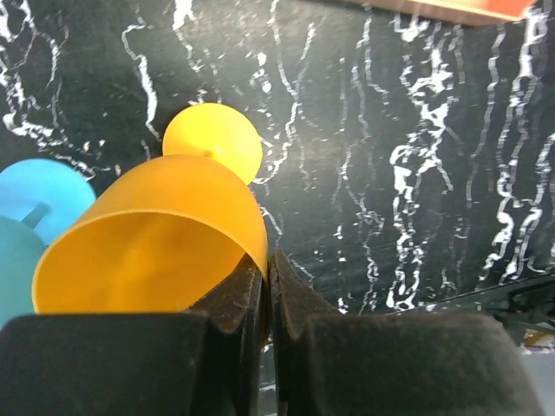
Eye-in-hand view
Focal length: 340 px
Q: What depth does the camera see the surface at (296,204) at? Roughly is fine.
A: Relative to the camera, the surface at (296,204) sits at a depth of 33 centimetres.
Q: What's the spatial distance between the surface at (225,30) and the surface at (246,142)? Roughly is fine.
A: The straight-line distance between the surface at (225,30) and the surface at (246,142) is 9 centimetres.
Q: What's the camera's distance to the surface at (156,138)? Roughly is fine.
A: In this image, the depth of the surface at (156,138) is roughly 27 centimetres.
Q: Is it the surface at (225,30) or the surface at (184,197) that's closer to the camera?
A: Of the two, the surface at (225,30) and the surface at (184,197), the one nearest the camera is the surface at (184,197).
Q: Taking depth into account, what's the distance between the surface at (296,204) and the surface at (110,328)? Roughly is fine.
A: A straight line from the surface at (296,204) to the surface at (110,328) would be 30 centimetres long.
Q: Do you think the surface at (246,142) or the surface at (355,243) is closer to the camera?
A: Between the surface at (355,243) and the surface at (246,142), the nearer to the camera turns out to be the surface at (246,142).
